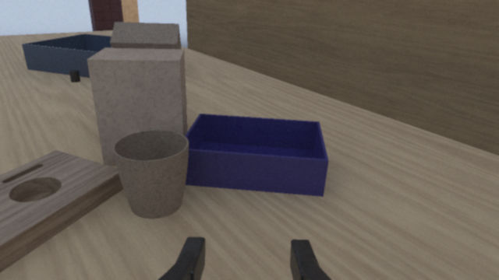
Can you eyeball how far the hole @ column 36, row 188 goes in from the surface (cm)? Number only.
1.6
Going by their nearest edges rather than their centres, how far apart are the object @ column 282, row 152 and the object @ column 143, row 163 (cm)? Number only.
0.6
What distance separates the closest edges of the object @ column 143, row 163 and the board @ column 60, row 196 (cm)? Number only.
1.6
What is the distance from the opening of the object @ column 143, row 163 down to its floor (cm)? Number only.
5.3
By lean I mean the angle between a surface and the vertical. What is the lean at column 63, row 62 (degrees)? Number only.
0
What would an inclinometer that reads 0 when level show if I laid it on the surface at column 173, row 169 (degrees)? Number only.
85
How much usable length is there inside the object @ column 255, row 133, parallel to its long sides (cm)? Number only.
13.7
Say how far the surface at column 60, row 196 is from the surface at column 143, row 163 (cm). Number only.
8.3
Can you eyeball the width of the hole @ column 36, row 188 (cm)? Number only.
3.9
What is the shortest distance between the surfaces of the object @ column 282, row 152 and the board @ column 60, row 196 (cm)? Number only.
4.9
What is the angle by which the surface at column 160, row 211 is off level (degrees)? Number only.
80
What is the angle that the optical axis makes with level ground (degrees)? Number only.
25
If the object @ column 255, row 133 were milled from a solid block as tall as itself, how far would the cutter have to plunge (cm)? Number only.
3.6
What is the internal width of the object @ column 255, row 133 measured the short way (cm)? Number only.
9.4
